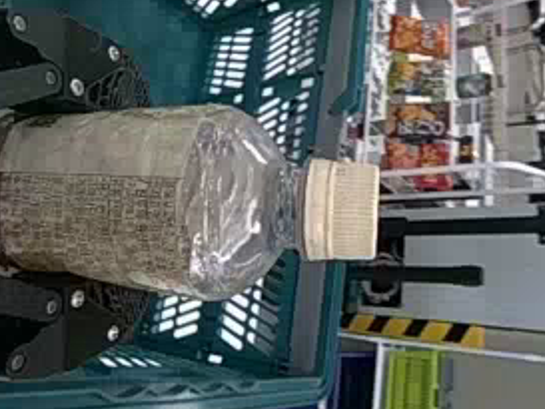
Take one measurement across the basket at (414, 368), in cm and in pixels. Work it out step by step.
Actual size: about 19.2 cm
Edge pixels: (388, 389), (438, 392)
Apparent size = sqrt((438 - 388)^2 + (392 - 389)^2) = 50 px
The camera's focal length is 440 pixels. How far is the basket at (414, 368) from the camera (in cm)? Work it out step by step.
Depth = focal length * actual size / apparent size = 440 * 19.2 / 50 = 169.0 cm
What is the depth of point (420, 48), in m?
1.583
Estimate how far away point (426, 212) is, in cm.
227.7
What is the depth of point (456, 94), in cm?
129.2
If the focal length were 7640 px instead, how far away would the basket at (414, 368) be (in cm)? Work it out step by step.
Depth = focal length * actual size / apparent size = 7640 * 19.2 / 50 = 2933.8 cm
